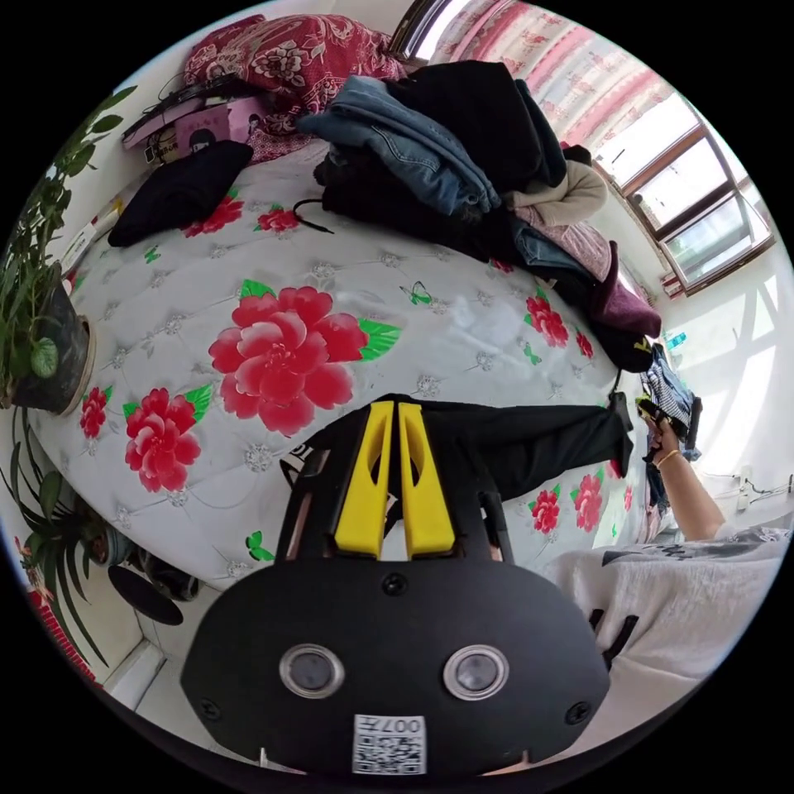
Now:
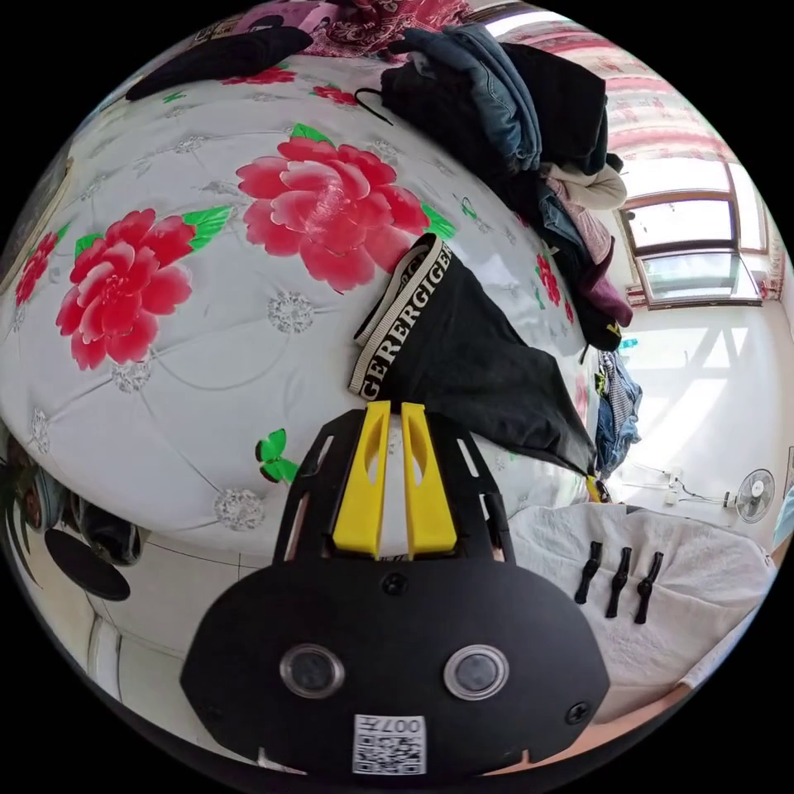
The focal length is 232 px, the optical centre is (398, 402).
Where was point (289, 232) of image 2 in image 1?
[249, 398]
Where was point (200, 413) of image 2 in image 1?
[215, 519]
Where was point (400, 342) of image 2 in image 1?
hidden
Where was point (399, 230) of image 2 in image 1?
[334, 364]
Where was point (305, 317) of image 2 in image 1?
[267, 460]
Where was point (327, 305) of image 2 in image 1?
[280, 448]
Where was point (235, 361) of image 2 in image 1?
[230, 491]
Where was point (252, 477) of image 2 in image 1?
[246, 555]
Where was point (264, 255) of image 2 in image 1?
[236, 419]
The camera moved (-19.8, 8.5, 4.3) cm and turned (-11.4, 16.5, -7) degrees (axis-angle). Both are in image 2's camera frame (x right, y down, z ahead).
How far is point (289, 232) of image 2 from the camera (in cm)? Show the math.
In image 1: (249, 398)
Lens distortion: too large to triangulate
Estimated depth ≈ 19.6 cm
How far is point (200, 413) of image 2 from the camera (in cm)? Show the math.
In image 1: (215, 519)
Lens distortion: too large to triangulate
Estimated depth ≈ 15.4 cm
